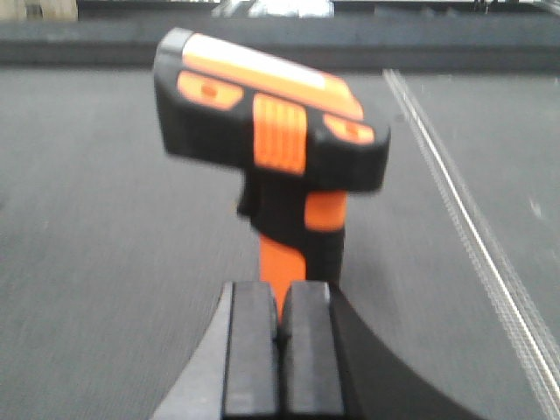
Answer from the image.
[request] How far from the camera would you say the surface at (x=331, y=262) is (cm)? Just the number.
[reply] 22.8
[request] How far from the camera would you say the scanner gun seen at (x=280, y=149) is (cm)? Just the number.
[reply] 17.1
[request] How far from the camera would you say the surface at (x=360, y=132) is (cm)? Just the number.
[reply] 17.8
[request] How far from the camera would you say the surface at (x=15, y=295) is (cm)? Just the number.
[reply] 31.6
